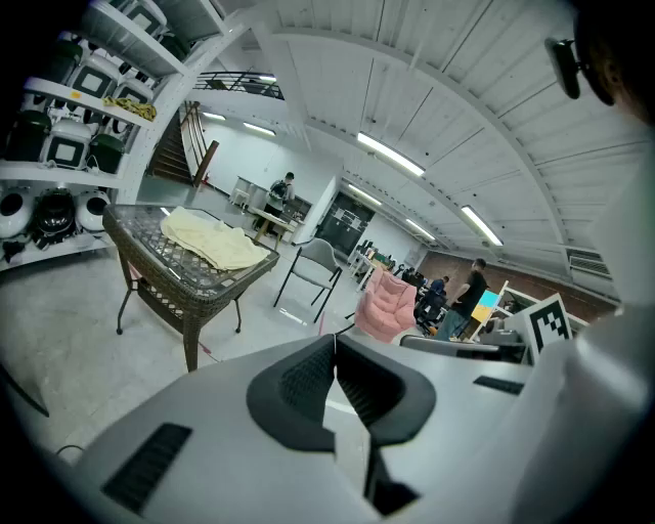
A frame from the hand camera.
**Question:** Find the depth of the spot at pixel (248,170).
[a] 13 feet
[b] 9 feet
**Answer:** a

**Question:** Has the spot at pixel (345,135) got more than 3.6 feet of space between it and the camera?
[a] No
[b] Yes
**Answer:** b

**Question:** For the spot at pixel (330,122) and the spot at pixel (427,306), whose distance to the camera is larger?
[a] the spot at pixel (330,122)
[b] the spot at pixel (427,306)
**Answer:** b

**Question:** How much is the distance from the spot at pixel (427,306) to the spot at pixel (280,169)?
[a] 28 feet
[b] 12 feet
[c] 18 feet
**Answer:** c

